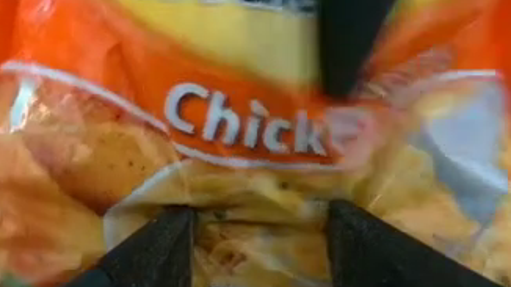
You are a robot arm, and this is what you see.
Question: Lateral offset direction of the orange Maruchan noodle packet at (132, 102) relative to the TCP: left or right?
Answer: left

